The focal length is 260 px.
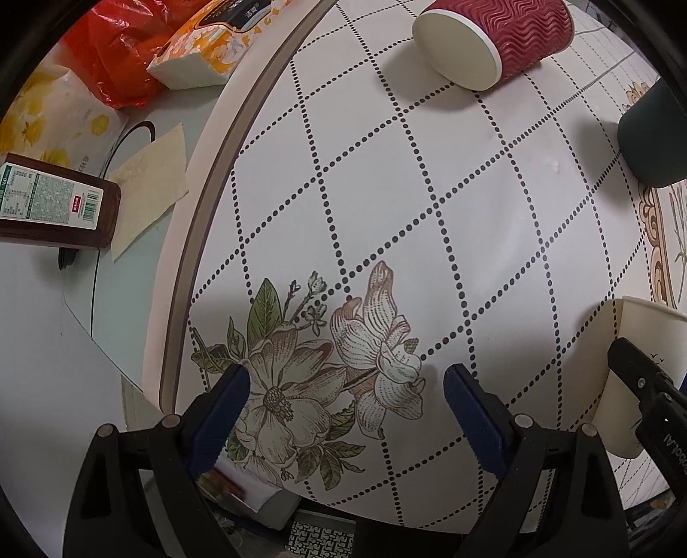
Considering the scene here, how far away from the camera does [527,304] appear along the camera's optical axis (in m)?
0.119

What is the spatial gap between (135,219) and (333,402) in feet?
0.745

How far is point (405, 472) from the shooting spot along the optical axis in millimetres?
132

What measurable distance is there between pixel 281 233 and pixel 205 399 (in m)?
0.099

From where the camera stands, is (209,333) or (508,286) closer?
(508,286)

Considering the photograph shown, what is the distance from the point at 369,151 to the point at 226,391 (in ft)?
0.460

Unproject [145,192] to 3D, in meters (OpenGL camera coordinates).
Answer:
(-0.180, 0.089, -0.175)

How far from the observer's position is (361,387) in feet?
0.451

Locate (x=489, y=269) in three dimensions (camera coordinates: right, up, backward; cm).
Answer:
(7.6, 1.1, -12.4)

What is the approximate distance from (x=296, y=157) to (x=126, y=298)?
0.197 meters

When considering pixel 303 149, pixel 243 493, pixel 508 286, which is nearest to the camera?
pixel 508 286

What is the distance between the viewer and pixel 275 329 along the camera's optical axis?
0.147m

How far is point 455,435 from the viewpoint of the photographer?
0.416ft

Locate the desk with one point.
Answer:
(430,193)

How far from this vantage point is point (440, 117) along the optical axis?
0.127 meters

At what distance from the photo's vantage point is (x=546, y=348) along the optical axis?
4.58 inches

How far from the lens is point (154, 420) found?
44.8 cm

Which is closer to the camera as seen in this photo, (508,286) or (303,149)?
(508,286)
